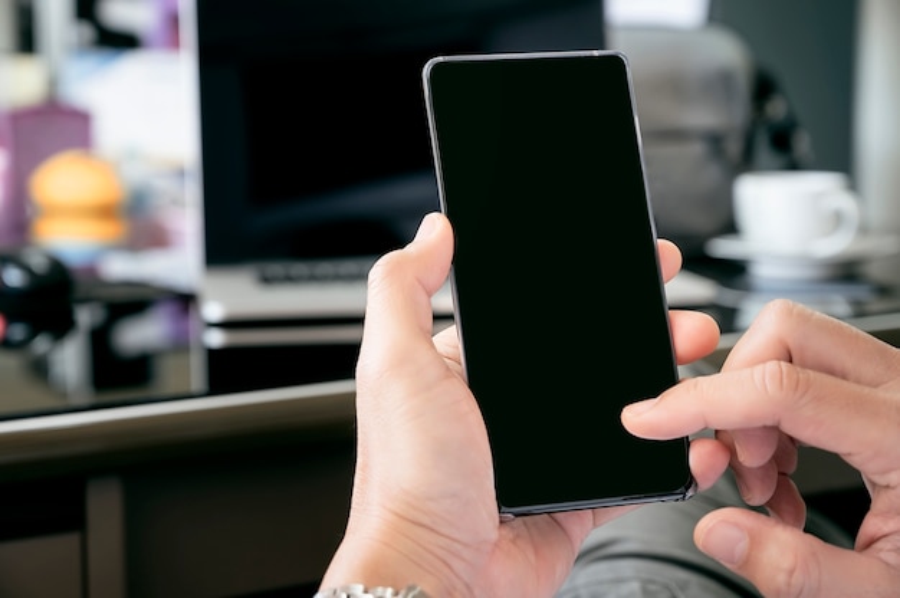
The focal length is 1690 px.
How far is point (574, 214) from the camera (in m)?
0.752
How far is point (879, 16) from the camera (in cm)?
147.6
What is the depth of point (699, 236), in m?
1.232
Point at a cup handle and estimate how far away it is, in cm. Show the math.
Pixel: (843, 226)
Opposite edges: (827, 256), (851, 191)
Size in the image = sqrt((851 - 827)^2 + (256 - 191)^2) = 69 px
Physical size: about 4.5 cm
Distance = focal length * physical size / size in the image = 1690 * 4.5 / 69 = 110.2 cm
